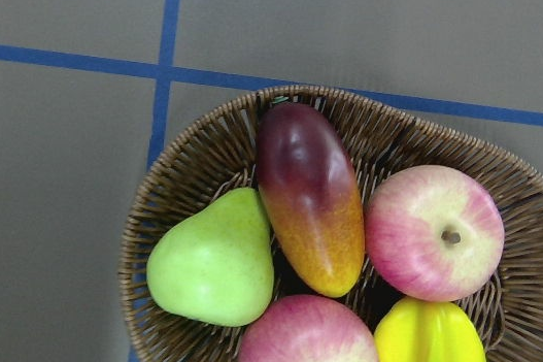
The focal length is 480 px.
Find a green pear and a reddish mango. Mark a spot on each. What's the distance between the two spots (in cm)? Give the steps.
Green pear: at (209, 266), depth ≈ 26.7 cm
Reddish mango: at (305, 173), depth ≈ 26.9 cm
Gap in the image plane ≈ 7.5 cm
Depth gap = 26.9 − 26.7 = 0.2 cm
Total distance = √(gap in the image plane² + depth gap²) = √(7.5² + 0.2²) = 7.5 cm
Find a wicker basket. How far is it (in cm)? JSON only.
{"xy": [530, 316], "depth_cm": 33.2}
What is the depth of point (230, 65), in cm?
34.0
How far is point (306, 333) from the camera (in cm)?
26.9
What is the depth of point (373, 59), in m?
0.35
